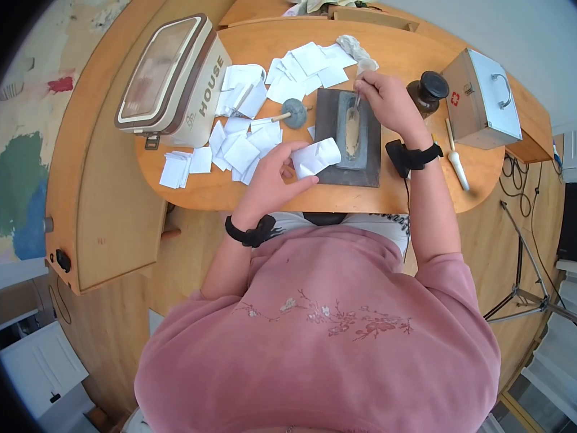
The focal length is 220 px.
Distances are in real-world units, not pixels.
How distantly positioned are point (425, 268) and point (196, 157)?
56.9 cm

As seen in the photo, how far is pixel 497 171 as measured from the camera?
41.7cm

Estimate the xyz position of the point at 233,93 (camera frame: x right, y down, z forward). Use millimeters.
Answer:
(-134, -286, 448)

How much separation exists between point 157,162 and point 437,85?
68.1cm

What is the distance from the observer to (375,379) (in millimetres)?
174

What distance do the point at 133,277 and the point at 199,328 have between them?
4.653 ft

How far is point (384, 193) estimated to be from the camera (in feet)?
1.594

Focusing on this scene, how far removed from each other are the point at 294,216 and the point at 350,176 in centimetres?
25.6

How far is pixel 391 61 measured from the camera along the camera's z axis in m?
0.459

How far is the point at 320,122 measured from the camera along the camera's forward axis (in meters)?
0.449

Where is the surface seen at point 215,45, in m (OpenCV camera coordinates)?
(-0.180, -0.389, 0.375)

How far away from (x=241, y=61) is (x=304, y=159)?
412mm

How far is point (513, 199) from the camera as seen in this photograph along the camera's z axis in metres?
0.892

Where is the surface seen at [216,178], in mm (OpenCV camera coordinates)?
(-177, -93, 520)

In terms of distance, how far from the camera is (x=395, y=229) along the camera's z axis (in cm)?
55.6

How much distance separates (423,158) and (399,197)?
200 millimetres

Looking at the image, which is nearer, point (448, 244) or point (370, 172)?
point (448, 244)

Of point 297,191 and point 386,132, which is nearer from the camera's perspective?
point 297,191

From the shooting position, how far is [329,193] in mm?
489

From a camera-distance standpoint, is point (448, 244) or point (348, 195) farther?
point (348, 195)

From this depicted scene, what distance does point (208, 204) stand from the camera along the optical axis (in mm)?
534

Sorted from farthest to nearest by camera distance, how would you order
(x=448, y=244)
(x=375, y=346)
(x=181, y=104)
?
1. (x=181, y=104)
2. (x=448, y=244)
3. (x=375, y=346)

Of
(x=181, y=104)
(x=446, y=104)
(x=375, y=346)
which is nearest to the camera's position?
(x=375, y=346)
